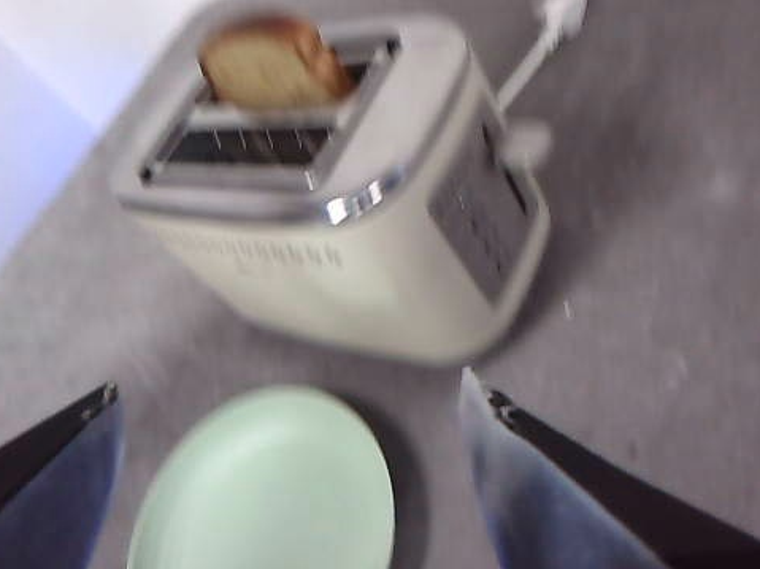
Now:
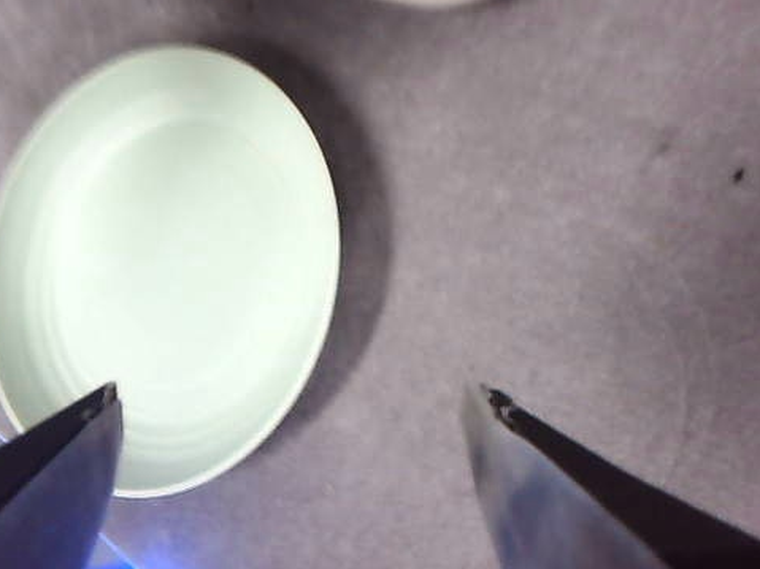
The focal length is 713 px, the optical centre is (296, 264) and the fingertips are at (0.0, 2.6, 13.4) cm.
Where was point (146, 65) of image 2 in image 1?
[258, 399]
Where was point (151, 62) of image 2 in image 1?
[262, 397]
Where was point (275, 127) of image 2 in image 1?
[346, 434]
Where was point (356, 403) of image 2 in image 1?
out of view
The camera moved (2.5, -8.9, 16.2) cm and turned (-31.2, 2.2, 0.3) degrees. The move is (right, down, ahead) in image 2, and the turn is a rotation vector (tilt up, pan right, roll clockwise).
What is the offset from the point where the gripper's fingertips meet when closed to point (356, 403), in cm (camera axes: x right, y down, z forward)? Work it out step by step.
Same point in image 1: out of view, so can't triangulate
Depth ≈ 28.3 cm
Right of the camera = (x - centre x) · depth / focal length = (356 - 296) · 28.3 / 713 = 2.4 cm
Down from the camera = (y - centre y) · depth / focal length = (403 - 264) · 28.3 / 713 = 5.5 cm
From the fingertips = (right, down, depth) - fingertips = (2.4, 5.5, 28.3) - (0.0, 2.6, 13.4) = (2.4, 2.9, 14.9) cm
Would the fingertips close on that exact spot? no
